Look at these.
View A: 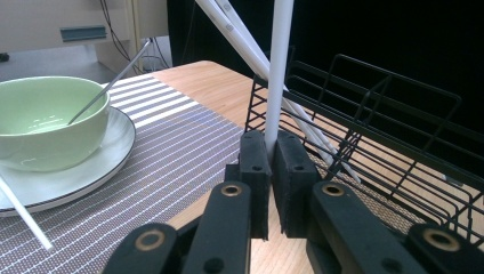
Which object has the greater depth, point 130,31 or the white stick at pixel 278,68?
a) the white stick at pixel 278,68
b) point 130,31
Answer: b) point 130,31
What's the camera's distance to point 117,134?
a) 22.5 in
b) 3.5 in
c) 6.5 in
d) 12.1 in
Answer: d) 12.1 in
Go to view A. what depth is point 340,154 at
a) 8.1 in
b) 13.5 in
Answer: a) 8.1 in
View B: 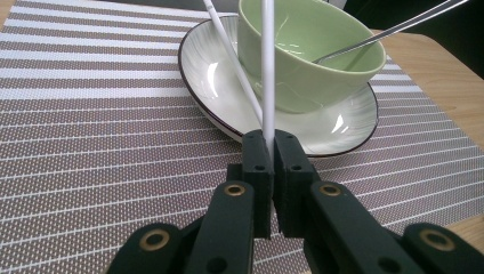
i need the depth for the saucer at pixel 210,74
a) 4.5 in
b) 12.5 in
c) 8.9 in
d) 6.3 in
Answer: c) 8.9 in
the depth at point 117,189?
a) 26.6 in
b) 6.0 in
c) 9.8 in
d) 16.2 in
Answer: b) 6.0 in
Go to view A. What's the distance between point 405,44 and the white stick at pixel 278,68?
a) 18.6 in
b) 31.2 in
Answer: b) 31.2 in
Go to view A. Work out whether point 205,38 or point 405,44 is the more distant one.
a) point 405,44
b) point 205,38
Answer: b) point 205,38
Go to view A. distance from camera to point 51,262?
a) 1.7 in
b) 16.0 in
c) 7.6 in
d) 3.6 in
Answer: c) 7.6 in
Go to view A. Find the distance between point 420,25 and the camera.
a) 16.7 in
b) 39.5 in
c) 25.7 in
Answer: c) 25.7 in
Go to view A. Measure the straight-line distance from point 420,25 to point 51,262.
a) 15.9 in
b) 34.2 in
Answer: b) 34.2 in
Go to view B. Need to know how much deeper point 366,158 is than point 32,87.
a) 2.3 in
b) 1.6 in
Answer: b) 1.6 in
